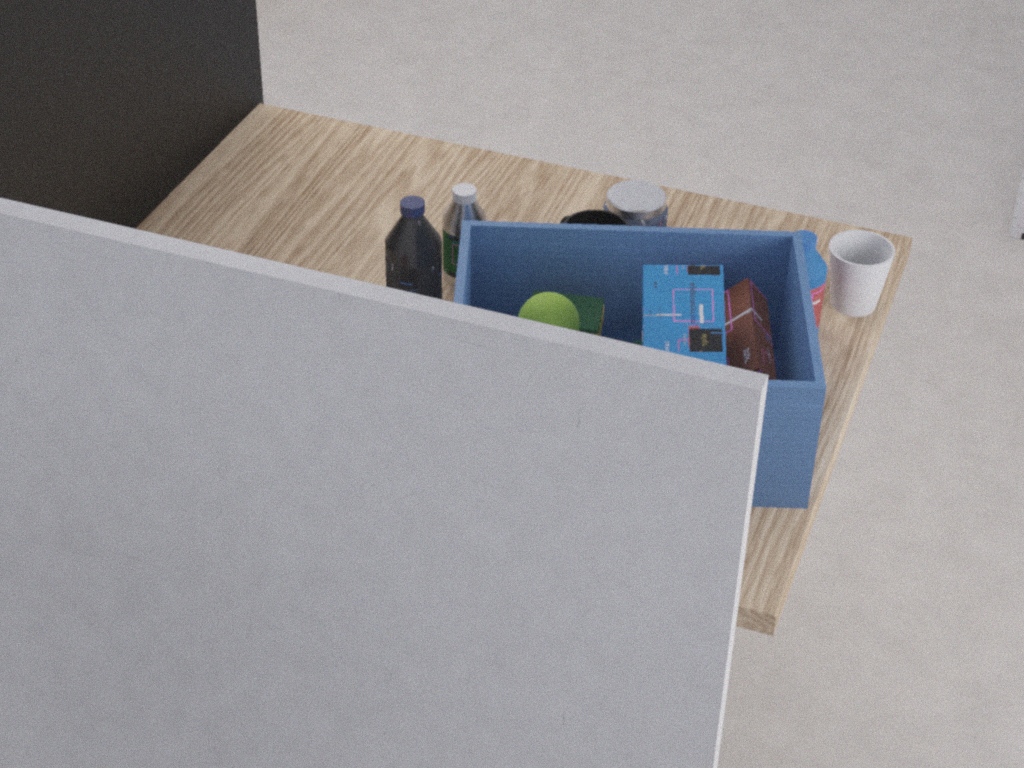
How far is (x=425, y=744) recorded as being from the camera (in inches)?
66.20

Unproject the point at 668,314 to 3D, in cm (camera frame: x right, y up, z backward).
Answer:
(17.3, 7.7, -200.2)

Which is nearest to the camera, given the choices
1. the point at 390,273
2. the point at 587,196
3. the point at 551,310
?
the point at 551,310

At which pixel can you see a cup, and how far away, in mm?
[858,270], 2244 mm

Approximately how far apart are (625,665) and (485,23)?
10.102 feet

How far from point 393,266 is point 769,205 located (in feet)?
5.68

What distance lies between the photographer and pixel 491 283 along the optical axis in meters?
2.19

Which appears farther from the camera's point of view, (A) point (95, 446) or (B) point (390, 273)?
(B) point (390, 273)

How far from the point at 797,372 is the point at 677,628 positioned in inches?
25.23

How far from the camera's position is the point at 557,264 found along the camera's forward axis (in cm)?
217.0

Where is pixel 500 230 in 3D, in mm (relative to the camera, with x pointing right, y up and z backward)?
(-14, 181, -2143)

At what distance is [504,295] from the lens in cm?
220.0

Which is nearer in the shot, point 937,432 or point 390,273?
point 390,273

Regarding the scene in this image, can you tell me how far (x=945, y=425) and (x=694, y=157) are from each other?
979 mm

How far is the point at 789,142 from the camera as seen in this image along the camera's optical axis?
3968 mm

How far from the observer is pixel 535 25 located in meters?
4.39

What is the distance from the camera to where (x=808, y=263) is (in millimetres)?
2190

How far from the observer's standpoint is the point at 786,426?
76.30 inches
